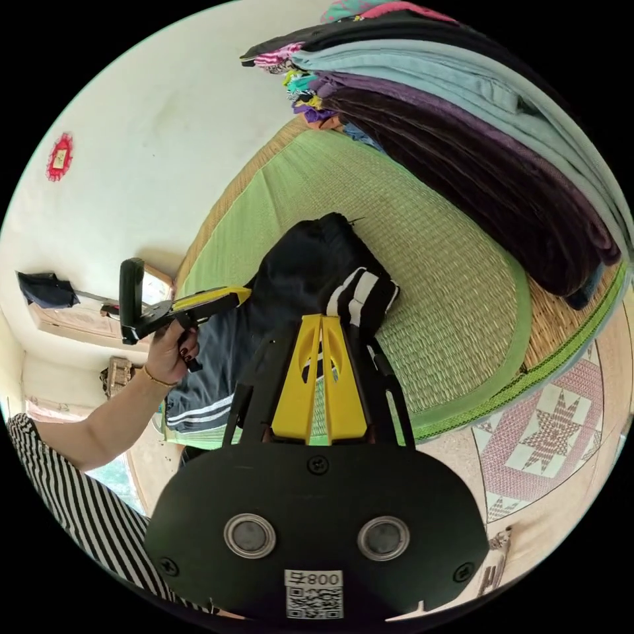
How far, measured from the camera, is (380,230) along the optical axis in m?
0.24

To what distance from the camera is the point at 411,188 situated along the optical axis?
0.715ft

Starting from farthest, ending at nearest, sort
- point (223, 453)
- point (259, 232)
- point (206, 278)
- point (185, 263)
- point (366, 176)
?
point (185, 263) → point (206, 278) → point (259, 232) → point (366, 176) → point (223, 453)

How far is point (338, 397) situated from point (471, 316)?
0.18 m

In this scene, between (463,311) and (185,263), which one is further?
(185,263)

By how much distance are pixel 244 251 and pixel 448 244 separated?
0.48 m

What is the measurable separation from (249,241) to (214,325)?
248mm

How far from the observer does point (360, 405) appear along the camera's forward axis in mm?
69

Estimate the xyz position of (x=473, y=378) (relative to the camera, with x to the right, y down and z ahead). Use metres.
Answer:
(0.157, 0.058, 0.147)

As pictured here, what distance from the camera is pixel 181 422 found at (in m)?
0.55

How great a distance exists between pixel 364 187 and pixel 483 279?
0.24 m

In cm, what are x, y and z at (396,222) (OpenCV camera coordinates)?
(10.7, -14.1, 22.7)

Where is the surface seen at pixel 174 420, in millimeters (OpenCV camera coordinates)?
(-639, 427, 597)

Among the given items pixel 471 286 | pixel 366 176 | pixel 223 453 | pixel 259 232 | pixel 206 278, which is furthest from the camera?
pixel 206 278

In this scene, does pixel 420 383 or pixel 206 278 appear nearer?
pixel 420 383

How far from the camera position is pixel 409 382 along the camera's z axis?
18.9 cm

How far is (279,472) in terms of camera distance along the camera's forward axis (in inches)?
1.66

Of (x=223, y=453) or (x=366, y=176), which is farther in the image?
(x=366, y=176)

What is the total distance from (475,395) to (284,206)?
50.9cm

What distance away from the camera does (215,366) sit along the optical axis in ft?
1.40

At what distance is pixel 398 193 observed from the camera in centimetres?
23.0

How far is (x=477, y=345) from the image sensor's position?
15.1cm

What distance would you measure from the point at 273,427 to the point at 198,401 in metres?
0.61
